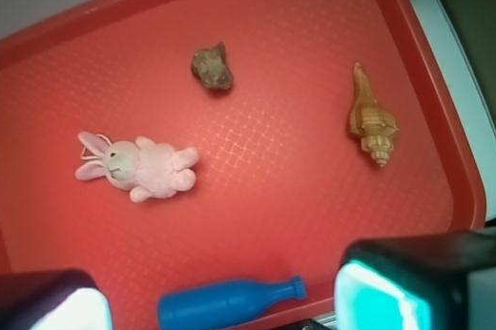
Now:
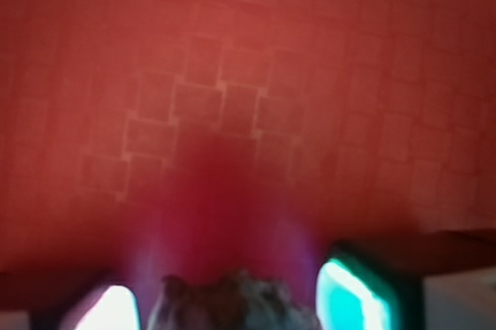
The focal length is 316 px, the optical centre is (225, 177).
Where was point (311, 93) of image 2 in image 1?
[261, 58]
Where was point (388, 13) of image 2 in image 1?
[288, 44]
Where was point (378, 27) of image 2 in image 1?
[284, 47]
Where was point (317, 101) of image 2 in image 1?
[261, 60]
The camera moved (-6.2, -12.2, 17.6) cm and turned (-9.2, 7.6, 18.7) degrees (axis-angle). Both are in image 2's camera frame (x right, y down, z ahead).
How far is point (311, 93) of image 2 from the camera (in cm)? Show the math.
Match in image 1: (261, 58)
Lens distortion: small
With the camera's turn undone = (261, 58) rotated by (9.2, -7.6, -18.7) degrees = (169, -3)
Parallax in x = 169 − 311 = -142 px
Pixels from centre = 169 − 225 = -56 px
Depth = (focal length × move right − pixels from centre × move ahead) / parallax = (316 × (-6.2) − (-56) × 17.6) / (-142) = (-1959.2 − (-985.6)) / (-142) = -973.6 / (-142) = 6.9 cm
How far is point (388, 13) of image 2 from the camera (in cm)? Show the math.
Match in image 1: (288, 44)
Lens distortion: too large to triangulate
Estimated depth ≈ 6.8 cm
